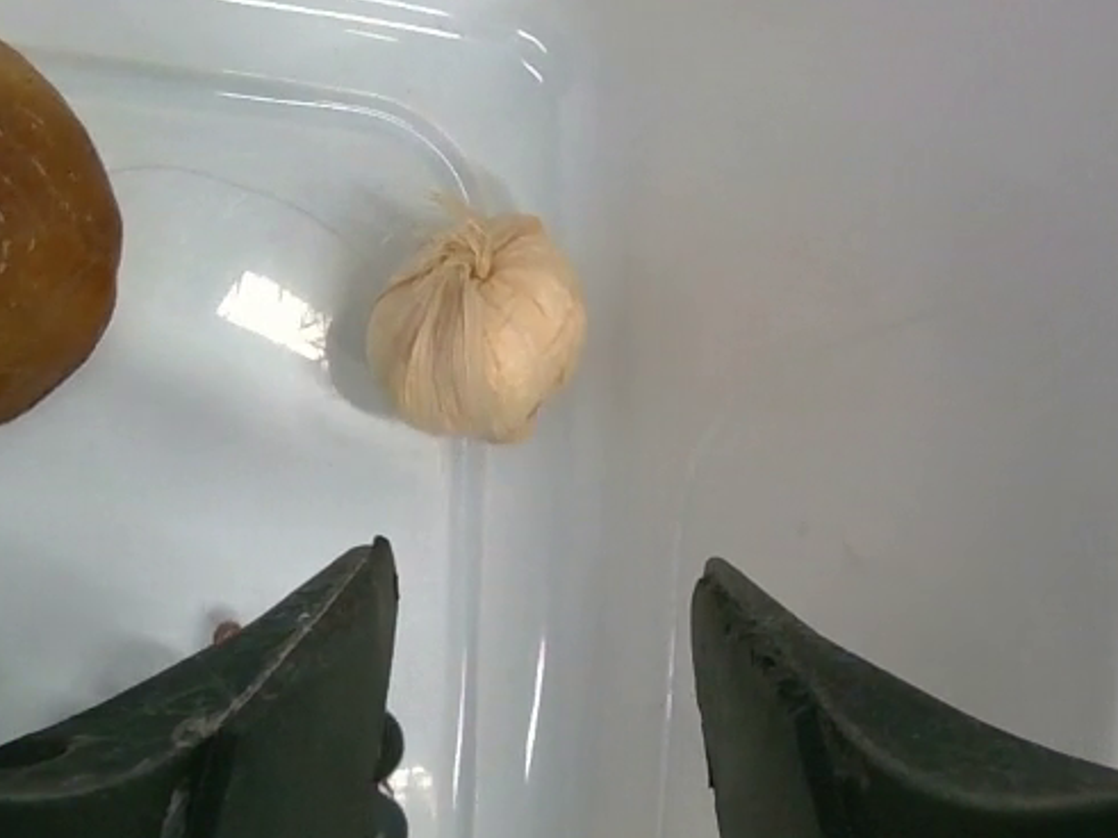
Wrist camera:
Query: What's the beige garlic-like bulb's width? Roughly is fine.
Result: approx. 4 cm
